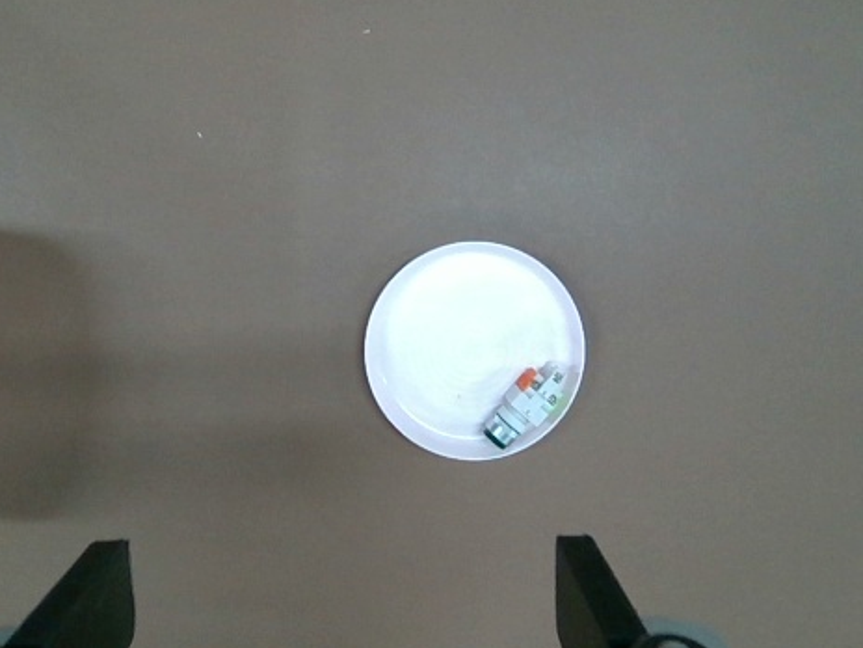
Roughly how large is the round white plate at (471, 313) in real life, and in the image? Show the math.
Physical size ~ 18.5 cm
Edges: (365, 351), (584, 351)
Size in pixels = 584 - 365 = 219 px
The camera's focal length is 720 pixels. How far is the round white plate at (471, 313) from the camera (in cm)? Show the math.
Distance from the camera = focal length * physical size / size in pixels = 720 * 18.5 / 219 = 60.8 cm
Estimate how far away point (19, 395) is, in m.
0.632
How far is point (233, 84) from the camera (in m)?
0.612
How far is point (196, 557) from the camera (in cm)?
63.5
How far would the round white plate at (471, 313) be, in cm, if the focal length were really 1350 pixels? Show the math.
Distance from the camera = focal length * physical size / size in pixels = 1350 * 18.5 / 219 = 114.0 cm
